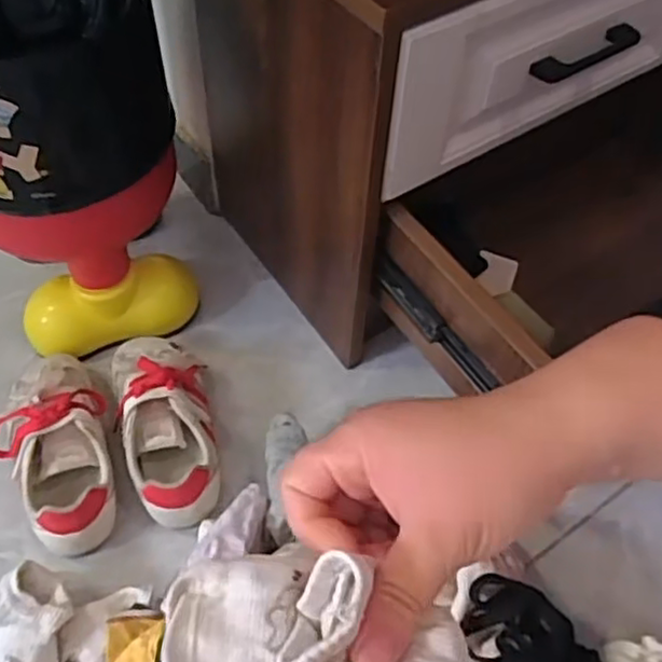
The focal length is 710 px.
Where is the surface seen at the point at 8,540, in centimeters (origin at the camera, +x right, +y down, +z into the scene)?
(-30.2, 19.2, 68.7)

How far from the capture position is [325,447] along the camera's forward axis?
30.7cm

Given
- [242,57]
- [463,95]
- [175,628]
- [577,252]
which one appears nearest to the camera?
[175,628]

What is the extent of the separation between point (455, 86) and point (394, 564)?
0.398 m

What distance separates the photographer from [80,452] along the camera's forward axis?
680 mm

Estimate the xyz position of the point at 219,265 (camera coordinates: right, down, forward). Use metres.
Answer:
(-0.143, -0.086, 0.902)

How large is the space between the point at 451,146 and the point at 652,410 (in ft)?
1.217

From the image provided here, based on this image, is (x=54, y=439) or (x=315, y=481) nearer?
(x=315, y=481)

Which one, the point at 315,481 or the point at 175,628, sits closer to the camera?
the point at 175,628

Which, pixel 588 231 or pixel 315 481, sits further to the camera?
pixel 588 231

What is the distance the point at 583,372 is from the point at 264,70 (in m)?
0.471

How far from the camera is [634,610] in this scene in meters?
0.684

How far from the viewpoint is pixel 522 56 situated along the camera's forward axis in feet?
1.879

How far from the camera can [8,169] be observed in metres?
0.580

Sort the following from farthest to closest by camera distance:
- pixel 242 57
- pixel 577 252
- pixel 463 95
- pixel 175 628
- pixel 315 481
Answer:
pixel 577 252, pixel 242 57, pixel 463 95, pixel 315 481, pixel 175 628

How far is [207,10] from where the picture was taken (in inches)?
27.06

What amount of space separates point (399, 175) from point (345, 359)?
0.864 ft

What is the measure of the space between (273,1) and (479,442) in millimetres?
431

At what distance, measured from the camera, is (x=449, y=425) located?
294 millimetres

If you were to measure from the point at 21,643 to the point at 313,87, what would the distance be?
0.502 meters

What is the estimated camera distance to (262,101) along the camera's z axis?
686 millimetres

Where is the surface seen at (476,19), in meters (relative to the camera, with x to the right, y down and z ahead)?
(0.107, -0.229, 0.498)

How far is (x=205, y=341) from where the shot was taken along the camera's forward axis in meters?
0.818
